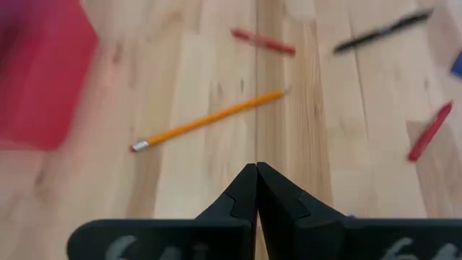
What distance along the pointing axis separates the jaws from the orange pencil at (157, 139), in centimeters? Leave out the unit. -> 13.7
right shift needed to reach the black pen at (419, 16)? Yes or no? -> Yes
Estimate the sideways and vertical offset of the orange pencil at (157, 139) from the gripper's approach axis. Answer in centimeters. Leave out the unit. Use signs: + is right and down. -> (-9.2, 3.8)
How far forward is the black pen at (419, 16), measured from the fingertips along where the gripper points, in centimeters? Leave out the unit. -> 24.0
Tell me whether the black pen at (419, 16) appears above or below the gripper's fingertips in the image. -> Above
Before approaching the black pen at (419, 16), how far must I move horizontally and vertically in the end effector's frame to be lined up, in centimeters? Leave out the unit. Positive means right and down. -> (23.2, -9.4)
